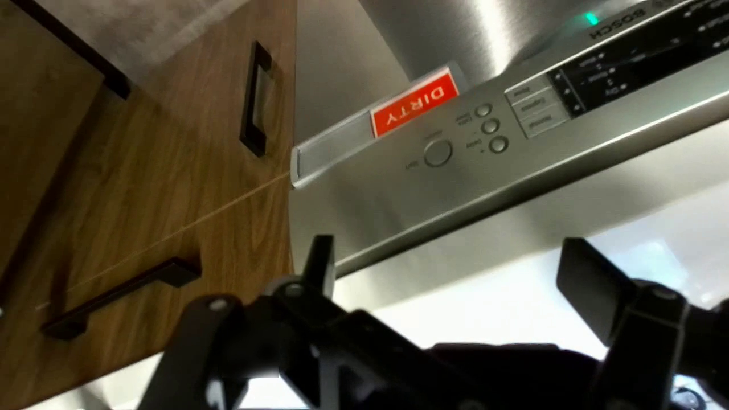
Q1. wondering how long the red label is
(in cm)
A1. ~7.8 centimetres

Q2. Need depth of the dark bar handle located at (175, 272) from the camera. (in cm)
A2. ~44.0 centimetres

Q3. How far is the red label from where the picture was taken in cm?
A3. ~35.4 centimetres

